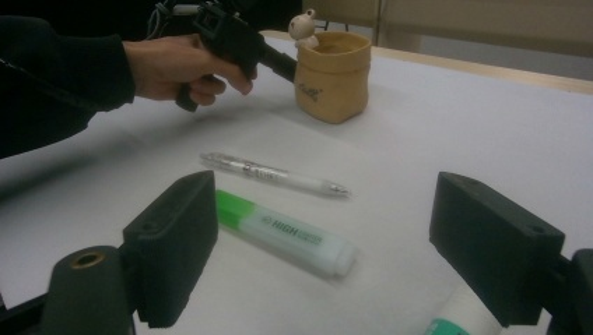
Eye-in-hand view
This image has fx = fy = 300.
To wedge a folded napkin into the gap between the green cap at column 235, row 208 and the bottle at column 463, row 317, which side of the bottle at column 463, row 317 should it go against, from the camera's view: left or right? Left
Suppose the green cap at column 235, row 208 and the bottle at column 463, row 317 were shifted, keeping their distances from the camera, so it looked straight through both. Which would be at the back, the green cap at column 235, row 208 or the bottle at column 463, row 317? The green cap
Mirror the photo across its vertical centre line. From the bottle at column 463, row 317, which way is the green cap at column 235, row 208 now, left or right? Right
